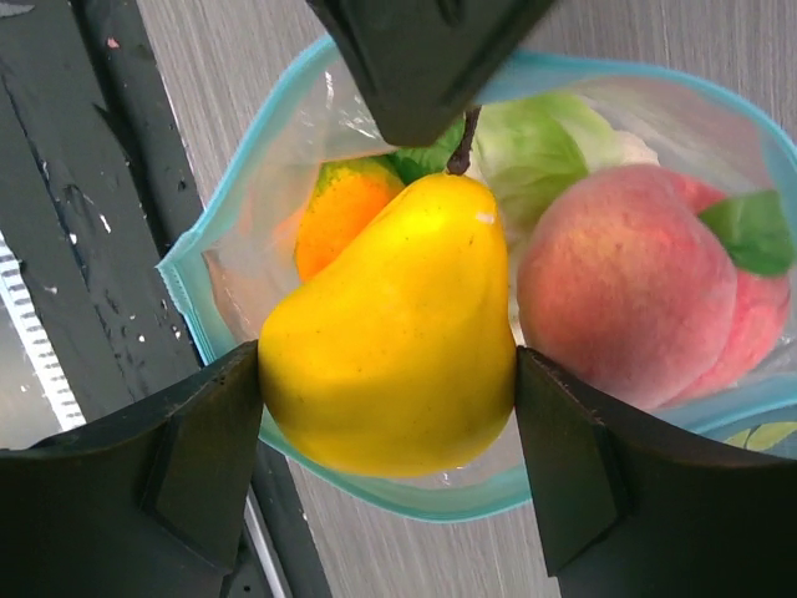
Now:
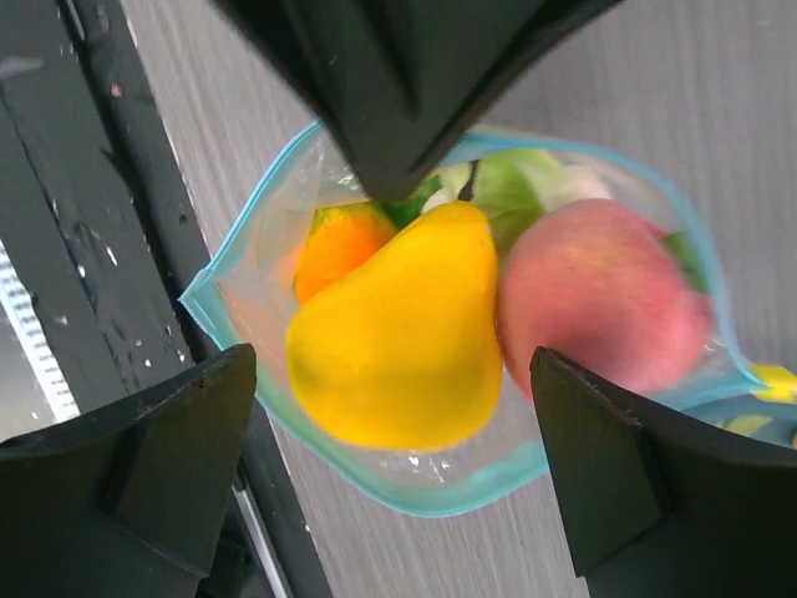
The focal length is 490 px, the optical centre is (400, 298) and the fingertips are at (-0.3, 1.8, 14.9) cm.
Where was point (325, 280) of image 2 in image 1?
[329, 252]
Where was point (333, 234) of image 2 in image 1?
[341, 197]
